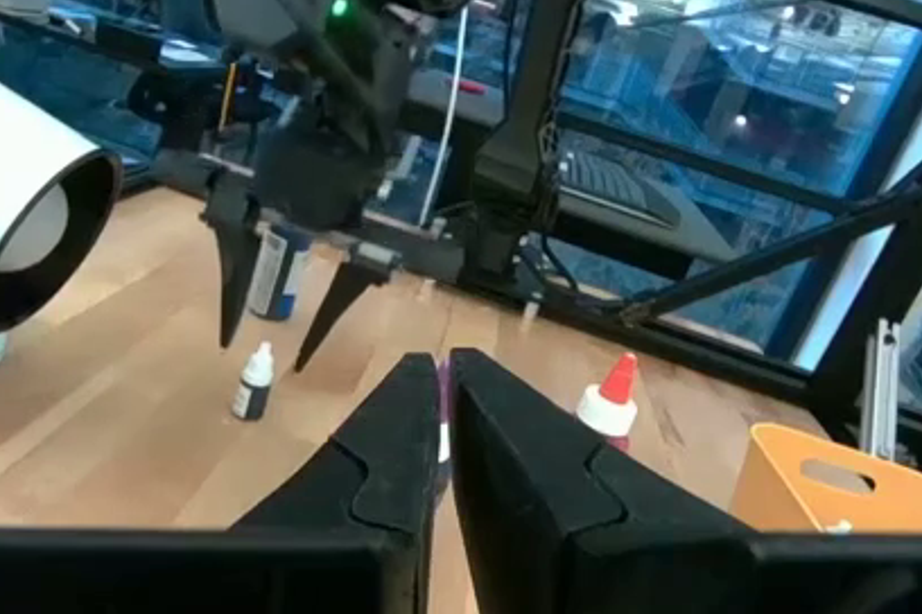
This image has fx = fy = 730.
1. Is the red-topped bottle at (611, 396) closer to the image's left edge than to its right edge?
[1] no
[2] yes
1
2. For an arm entering from the left edge of the camera's view, which of the small whitish-topped bottle at (251, 387) or the red-topped bottle at (611, 396) is first in line?
[1] the red-topped bottle
[2] the small whitish-topped bottle
2
